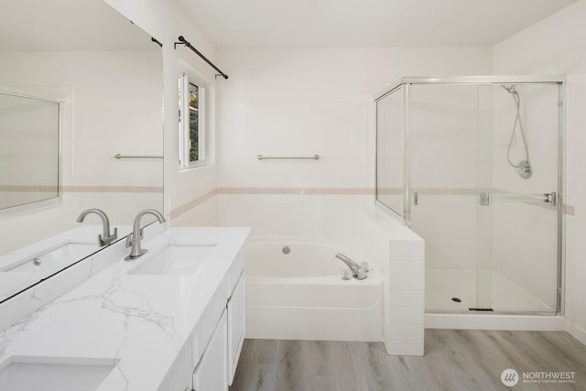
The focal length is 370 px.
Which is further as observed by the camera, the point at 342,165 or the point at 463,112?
the point at 342,165

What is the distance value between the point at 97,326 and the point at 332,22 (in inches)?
110

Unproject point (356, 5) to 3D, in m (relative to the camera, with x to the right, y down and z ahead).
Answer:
(0.46, -1.38, 2.67)

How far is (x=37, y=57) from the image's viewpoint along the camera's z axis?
1.24m

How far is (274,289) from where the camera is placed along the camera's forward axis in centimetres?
265

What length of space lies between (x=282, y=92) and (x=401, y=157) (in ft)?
4.88

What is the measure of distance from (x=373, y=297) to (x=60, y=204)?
204 cm

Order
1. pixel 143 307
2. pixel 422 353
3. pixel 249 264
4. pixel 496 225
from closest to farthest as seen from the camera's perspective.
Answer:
1. pixel 143 307
2. pixel 422 353
3. pixel 496 225
4. pixel 249 264

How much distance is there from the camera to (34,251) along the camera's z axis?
1239mm

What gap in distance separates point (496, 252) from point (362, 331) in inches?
49.4

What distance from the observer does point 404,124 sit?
2.83 metres

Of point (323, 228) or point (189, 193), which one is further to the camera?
point (323, 228)

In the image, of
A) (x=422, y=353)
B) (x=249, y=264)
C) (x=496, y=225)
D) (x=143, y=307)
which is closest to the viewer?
(x=143, y=307)

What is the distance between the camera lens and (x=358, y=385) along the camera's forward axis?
2.12m

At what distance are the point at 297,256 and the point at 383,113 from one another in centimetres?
161

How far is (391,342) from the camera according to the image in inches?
97.0

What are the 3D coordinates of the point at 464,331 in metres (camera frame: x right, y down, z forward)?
(1.28, 1.02, 2.74)

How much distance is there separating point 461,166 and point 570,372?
4.95 ft

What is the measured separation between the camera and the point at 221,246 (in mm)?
1929

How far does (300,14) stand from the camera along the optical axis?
2.83 metres

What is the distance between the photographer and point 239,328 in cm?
199

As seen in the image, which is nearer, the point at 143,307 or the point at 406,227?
the point at 143,307

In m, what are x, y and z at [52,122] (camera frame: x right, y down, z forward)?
(-0.84, -0.26, 1.29)
